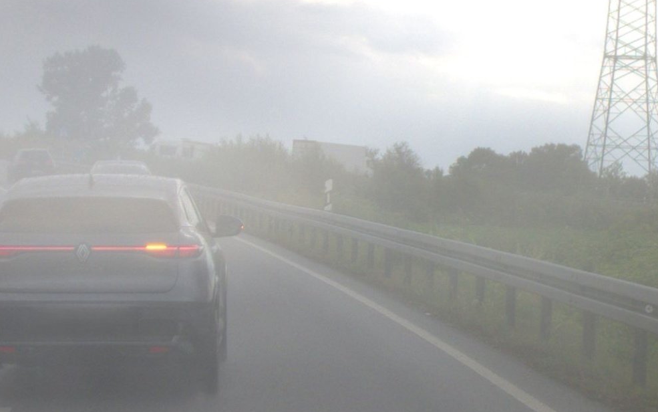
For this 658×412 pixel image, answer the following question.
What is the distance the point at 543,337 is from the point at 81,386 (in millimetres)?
8449

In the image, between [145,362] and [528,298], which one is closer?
[145,362]

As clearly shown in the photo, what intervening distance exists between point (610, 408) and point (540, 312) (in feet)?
30.0

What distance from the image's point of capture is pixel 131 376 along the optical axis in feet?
46.3

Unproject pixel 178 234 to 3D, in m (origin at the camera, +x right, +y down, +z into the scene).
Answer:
(-0.93, 0.18, 14.14)

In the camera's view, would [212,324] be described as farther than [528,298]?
No

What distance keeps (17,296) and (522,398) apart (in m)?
3.79

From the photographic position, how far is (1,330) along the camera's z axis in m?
14.1

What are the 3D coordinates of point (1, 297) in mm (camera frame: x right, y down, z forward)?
(-2021, 559, 14081)

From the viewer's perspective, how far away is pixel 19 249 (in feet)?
46.1

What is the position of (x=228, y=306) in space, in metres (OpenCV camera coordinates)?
(-0.62, 0.62, 14.14)

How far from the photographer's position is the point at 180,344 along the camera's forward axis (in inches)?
551

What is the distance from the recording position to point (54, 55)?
46.5ft

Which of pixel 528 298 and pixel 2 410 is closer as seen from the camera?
pixel 2 410

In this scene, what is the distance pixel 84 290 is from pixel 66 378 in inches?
21.7

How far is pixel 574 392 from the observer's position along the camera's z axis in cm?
1615

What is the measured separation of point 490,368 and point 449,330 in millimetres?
4299

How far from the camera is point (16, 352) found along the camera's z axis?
14027mm

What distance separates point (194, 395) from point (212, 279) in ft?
2.39

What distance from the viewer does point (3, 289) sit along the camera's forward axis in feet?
46.1

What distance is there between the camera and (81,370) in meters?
14.1
